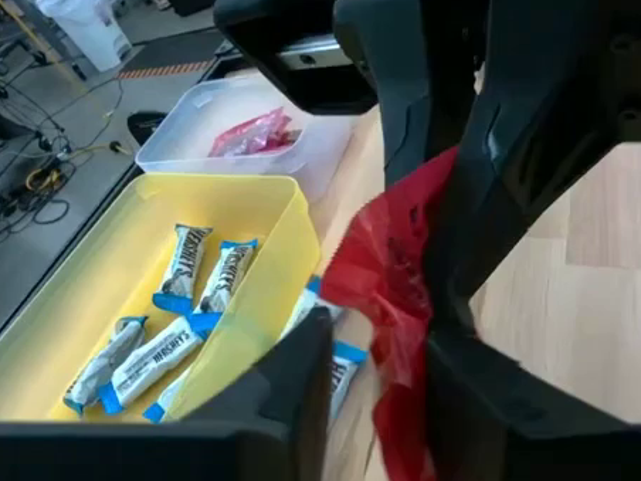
**Report the depth value at point [265, 372]. Answer in mm.**
roughly 73 millimetres

**Report the depth value at point [519, 351]. Answer in mm.**
roughly 254 millimetres

**Report the depth value at point [187, 288]. Answer in mm.**
roughly 374 millimetres

**Report the depth value at point [2, 80]. Answer in mm.**
roughly 3898 millimetres

**Report the depth value at point [43, 280]. Answer in mm.**
roughly 455 millimetres

**Report the depth value at point [53, 226]. Answer in mm.**
roughly 2497 millimetres

**2000 millimetres — is point [125, 57] closer than that to the camera? Reply YES or NO.**
NO

